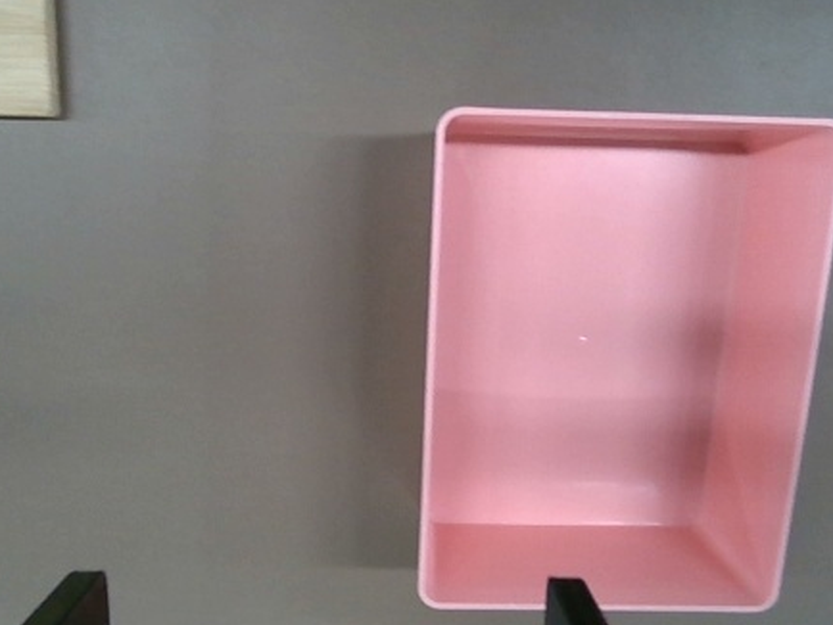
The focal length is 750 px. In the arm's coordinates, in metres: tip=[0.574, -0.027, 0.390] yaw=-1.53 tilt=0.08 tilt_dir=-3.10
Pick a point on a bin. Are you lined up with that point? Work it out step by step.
Bin: at (628, 367)
Where the gripper would land: (362, 301)
Error right in the image ≈ 0.200 m
Error up in the image ≈ -0.053 m
Image right, in the arm's axes = (cos(yaw), sin(yaw)) = (cos(-1.53), sin(-1.53)) = (0.041, -0.999)
Image up, in the arm's axes = (-sin(yaw), cos(yaw)) = (0.999, 0.041)
Move = error right × image right + error up × image up = 0.200 × (0.041, -0.999) + (-0.053) × (0.999, 0.041) = (-0.045, -0.202) m
Target = tip + move = (0.574, -0.027) + (-0.045, -0.202) = (0.529, -0.229) m
Length of the move = √((-0.045)² + (-0.202)²) = 0.207 m
Lined up (within 0.02 m)? 0.207 ≥ 0.02, so no
